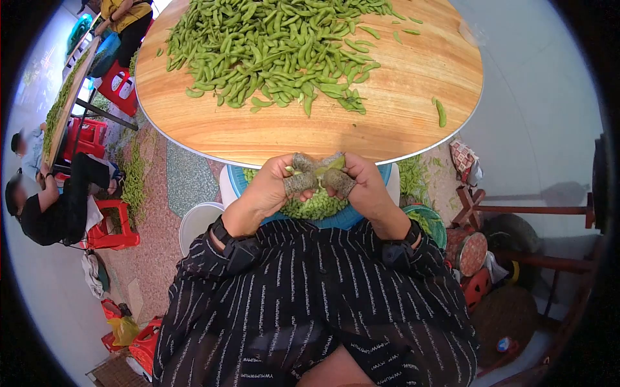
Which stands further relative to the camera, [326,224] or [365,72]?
[326,224]

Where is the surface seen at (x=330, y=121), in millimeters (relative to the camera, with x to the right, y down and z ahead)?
(39, -107, 320)

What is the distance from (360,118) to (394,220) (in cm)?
17.8

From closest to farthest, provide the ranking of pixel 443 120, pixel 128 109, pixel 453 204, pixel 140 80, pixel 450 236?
1. pixel 443 120
2. pixel 140 80
3. pixel 450 236
4. pixel 453 204
5. pixel 128 109

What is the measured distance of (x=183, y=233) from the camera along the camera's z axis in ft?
2.277

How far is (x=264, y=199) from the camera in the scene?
25.6 centimetres

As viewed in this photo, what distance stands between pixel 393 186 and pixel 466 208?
2.974 feet

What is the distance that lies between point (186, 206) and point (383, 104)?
1205 mm

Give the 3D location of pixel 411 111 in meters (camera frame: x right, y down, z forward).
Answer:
(0.198, -0.141, 0.318)

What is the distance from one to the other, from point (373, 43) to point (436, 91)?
0.556 feet

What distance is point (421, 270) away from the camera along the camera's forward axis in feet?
0.874

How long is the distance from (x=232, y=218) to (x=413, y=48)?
0.514 meters

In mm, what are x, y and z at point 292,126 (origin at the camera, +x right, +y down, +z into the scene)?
(-24, -97, 320)

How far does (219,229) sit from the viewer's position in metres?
0.267

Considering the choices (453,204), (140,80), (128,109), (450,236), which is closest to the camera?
(140,80)

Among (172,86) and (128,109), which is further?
(128,109)

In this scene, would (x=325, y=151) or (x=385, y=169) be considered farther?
(x=385, y=169)

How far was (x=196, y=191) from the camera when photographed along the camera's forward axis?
1074 mm

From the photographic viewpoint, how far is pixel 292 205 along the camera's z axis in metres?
0.554

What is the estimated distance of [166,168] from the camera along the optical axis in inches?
43.31

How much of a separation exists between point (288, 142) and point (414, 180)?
97.8 cm

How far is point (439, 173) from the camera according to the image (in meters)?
1.061

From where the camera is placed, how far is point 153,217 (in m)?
1.081
